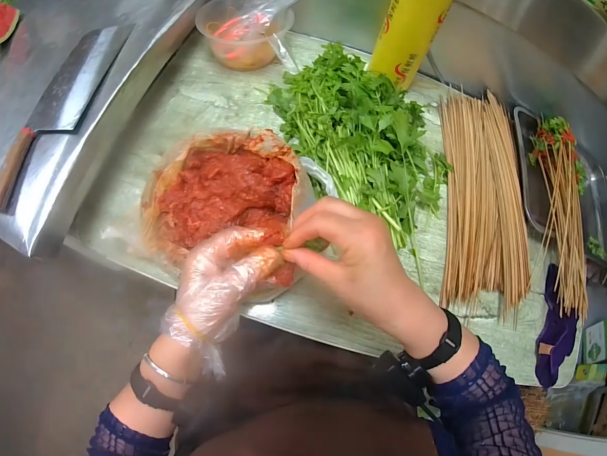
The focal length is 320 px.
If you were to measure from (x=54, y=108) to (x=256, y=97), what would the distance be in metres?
0.326

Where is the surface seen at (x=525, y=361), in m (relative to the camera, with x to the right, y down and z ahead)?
(0.406, 0.236, 0.420)

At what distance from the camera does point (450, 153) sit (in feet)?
1.655

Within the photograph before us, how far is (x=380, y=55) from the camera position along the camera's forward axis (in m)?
0.481

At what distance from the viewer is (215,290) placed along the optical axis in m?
0.268

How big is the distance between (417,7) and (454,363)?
1.497ft

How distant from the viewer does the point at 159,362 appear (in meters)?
0.252

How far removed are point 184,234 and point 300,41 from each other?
45.3 cm

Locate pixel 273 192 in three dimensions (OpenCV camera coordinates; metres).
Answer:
(-0.036, -0.042, 0.374)

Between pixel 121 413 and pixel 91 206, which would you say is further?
pixel 91 206

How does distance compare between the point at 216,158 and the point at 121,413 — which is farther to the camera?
the point at 216,158

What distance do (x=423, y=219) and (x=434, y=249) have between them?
1.96 inches

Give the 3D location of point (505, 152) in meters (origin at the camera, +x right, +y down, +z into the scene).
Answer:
(0.398, -0.138, 0.505)

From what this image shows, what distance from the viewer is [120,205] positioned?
0.407 meters

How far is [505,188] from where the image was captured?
1.586 feet

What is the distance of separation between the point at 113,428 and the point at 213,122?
0.453m

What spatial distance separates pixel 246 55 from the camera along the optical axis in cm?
47.4

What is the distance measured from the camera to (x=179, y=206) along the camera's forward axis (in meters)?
0.357

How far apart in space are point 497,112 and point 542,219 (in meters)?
0.240

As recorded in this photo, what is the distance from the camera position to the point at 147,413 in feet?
0.798
